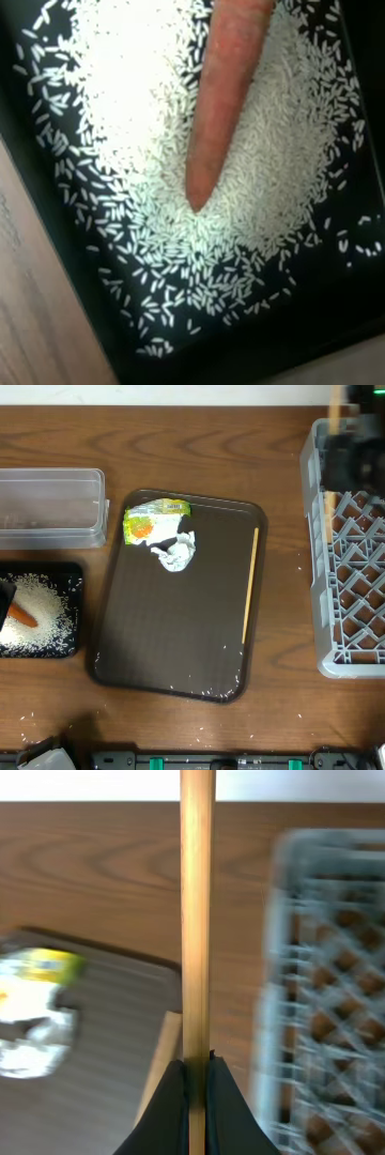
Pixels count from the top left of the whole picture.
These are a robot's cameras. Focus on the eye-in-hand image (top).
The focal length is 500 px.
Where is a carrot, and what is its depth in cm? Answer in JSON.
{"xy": [227, 71], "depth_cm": 22.9}
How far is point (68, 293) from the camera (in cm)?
25.5
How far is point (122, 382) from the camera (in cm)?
26.1
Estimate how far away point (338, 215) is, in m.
0.29
